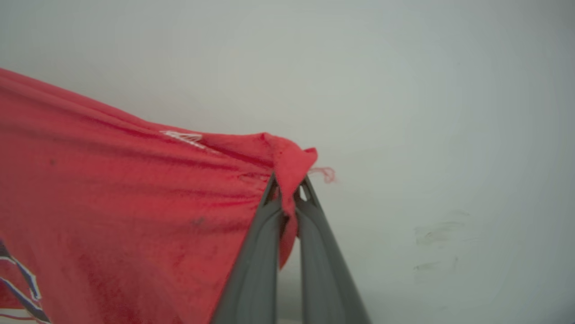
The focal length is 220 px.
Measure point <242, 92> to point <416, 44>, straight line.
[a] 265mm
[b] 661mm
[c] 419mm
a
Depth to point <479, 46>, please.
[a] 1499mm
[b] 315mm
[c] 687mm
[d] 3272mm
b
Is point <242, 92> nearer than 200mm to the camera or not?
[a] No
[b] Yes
a
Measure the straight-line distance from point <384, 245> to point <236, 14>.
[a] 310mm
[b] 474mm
b
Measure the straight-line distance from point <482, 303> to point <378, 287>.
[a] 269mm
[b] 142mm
a
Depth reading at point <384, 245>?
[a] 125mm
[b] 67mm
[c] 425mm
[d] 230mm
c
